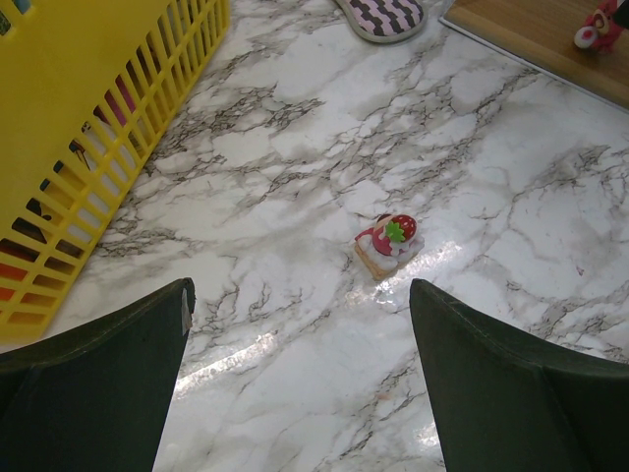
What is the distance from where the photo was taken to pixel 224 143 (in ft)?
1.279

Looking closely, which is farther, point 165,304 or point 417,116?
point 417,116

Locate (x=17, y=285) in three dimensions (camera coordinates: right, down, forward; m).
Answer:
(-0.203, 0.030, 0.257)

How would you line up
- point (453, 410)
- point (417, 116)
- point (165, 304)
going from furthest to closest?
point (417, 116) → point (165, 304) → point (453, 410)

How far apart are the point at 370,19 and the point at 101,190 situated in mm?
341

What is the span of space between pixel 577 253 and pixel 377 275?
0.197m

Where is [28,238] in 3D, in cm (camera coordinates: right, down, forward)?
(-19.1, -0.2, 25.1)

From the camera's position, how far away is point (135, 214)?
0.358m

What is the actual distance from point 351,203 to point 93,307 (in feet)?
0.811

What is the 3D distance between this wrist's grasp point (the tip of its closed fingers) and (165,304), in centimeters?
5.0

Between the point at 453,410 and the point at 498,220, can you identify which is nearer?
the point at 453,410

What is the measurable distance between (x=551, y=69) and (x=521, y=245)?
222 mm

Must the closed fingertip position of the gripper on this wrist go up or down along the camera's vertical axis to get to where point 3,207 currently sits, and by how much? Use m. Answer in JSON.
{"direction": "up", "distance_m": 0.038}

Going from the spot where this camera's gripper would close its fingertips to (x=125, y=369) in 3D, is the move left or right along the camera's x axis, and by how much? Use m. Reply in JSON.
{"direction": "left", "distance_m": 0.043}

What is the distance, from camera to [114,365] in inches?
3.65

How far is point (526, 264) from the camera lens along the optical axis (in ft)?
1.172

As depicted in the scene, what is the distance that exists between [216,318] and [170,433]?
94 millimetres

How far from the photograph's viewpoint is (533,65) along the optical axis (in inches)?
17.27

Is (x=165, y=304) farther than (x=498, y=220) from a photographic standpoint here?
No

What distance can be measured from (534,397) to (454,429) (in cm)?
4.5

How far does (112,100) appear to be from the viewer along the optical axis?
0.286 meters

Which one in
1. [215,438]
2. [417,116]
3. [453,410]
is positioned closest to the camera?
[453,410]

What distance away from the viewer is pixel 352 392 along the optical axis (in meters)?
0.312

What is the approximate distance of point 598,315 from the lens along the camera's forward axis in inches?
13.50

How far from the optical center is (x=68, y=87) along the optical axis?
0.236m

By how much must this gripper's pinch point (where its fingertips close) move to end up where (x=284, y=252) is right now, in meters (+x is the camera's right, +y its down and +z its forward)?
(-0.023, -0.008, 0.203)

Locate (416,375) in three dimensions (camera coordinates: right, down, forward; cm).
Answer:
(8.3, 11.2, 31.9)
